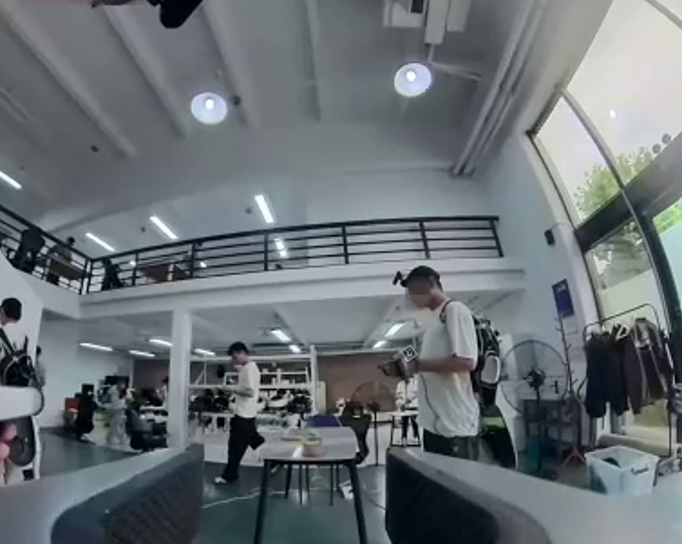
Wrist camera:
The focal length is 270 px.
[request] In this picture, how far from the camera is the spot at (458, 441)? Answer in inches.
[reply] around 47 inches
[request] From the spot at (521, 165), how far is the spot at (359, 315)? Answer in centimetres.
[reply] around 348 centimetres
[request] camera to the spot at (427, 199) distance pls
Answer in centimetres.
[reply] around 471 centimetres
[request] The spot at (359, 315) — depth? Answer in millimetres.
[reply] around 4760 millimetres
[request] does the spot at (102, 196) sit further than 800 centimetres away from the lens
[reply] no
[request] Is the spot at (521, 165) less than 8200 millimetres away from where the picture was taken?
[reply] yes
